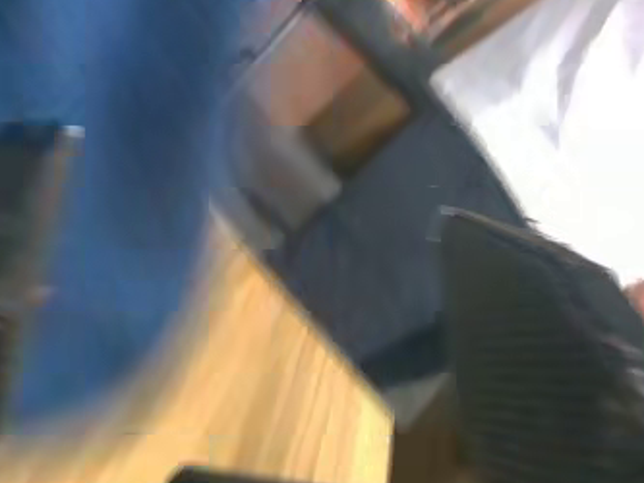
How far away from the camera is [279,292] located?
60.6 centimetres

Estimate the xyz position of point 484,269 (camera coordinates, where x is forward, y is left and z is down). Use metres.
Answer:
(0.096, -0.019, 0.003)

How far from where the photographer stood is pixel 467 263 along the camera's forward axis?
0.329 ft

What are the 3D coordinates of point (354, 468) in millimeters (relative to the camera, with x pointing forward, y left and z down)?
(519, -19, 146)

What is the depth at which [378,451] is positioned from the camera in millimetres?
563

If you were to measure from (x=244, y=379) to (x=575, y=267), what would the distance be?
40.4 cm

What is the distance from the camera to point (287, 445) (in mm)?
471

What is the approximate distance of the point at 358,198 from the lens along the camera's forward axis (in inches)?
37.99

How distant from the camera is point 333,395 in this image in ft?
1.826

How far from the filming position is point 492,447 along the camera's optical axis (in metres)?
0.088

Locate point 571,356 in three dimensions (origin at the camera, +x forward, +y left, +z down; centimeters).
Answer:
(7.7, -2.3, 1.1)

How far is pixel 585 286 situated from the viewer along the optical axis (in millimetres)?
85

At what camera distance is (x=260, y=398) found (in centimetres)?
47.7
